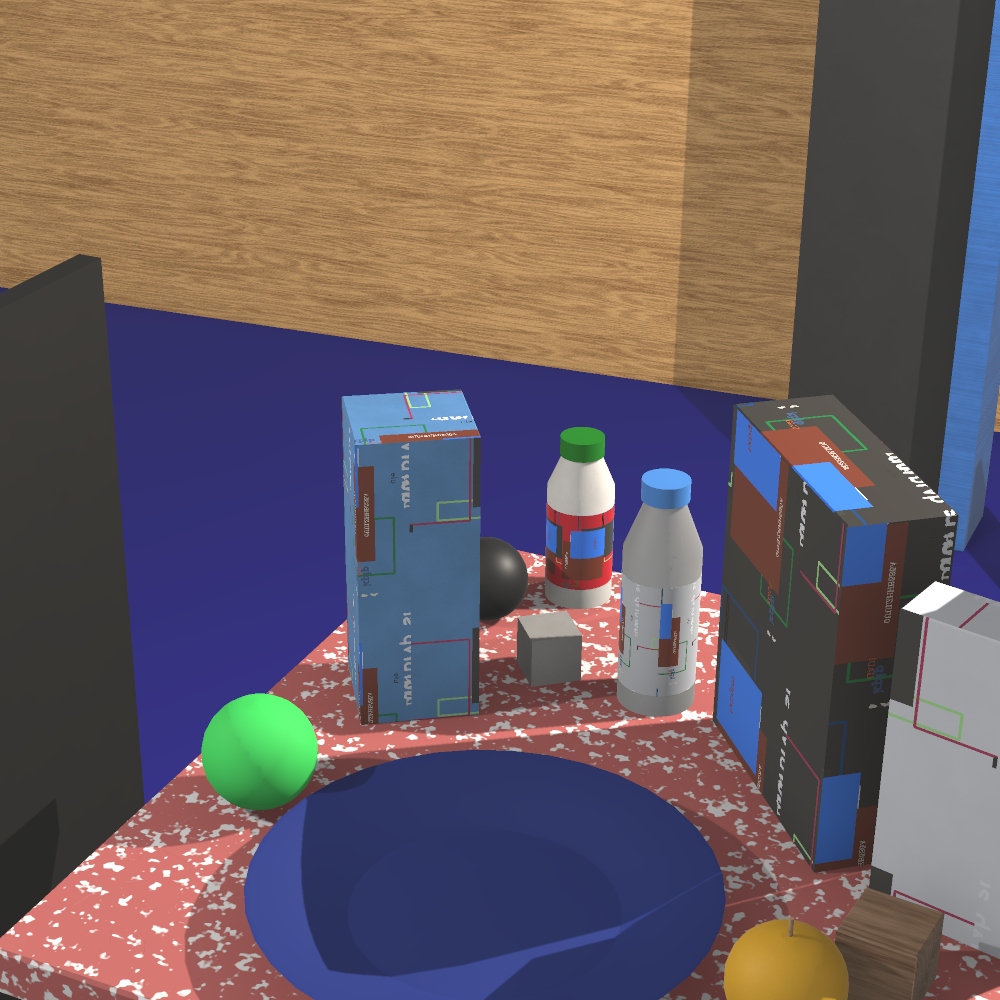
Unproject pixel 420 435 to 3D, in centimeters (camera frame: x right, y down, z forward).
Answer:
(-4.6, -3.8, 117.8)

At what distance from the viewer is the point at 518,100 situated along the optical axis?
3603mm

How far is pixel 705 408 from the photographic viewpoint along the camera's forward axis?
11.915 feet

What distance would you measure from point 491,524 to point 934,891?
2161 mm

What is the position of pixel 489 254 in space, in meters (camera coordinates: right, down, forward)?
(-0.020, -0.457, 3.748)

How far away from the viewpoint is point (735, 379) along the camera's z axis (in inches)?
144.97

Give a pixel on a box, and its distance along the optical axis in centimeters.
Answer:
[818, 612], 107.2 centimeters

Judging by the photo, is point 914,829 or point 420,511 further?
point 420,511

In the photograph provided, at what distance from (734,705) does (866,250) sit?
1991 mm

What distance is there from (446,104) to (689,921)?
2773 mm

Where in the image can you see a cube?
(549, 648)

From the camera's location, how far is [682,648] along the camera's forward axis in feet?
4.087

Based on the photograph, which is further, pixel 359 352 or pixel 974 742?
pixel 359 352

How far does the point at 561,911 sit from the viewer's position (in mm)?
1079

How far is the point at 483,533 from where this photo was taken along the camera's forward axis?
10.417ft

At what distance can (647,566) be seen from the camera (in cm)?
121.9

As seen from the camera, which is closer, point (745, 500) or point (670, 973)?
point (670, 973)

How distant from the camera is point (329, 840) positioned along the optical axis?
1119 millimetres

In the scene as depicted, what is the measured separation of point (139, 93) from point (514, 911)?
303.8 cm
